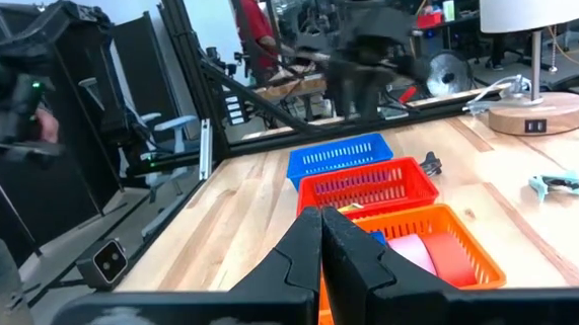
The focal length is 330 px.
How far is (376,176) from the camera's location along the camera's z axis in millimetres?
432

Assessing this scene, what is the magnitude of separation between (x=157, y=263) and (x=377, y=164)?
1.072ft

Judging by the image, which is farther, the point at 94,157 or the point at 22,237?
the point at 94,157

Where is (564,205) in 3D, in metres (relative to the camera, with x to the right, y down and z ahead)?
(0.306, 0.047, 0.357)

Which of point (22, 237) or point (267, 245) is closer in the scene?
point (267, 245)

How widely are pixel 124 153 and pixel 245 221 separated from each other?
0.52m

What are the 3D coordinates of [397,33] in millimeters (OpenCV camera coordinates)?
(130, -154, 395)

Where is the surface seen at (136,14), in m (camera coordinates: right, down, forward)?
(-1.623, -1.570, 3.539)

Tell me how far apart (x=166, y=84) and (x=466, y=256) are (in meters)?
3.73

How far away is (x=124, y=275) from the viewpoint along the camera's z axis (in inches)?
17.34

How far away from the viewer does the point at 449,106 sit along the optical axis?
0.73 meters

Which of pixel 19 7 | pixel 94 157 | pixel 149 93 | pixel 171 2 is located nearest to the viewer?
pixel 171 2

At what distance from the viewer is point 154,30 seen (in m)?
3.50

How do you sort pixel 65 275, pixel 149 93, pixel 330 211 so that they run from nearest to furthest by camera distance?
pixel 330 211
pixel 65 275
pixel 149 93

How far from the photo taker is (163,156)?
2.969 ft

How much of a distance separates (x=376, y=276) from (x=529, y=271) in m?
0.31

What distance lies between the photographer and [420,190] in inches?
15.12

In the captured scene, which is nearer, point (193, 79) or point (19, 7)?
point (193, 79)

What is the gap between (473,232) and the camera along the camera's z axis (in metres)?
0.35

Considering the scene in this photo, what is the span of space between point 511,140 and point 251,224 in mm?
440

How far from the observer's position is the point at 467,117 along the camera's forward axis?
0.67 metres

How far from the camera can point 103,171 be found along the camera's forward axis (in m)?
3.33

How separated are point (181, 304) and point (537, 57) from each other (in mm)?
679
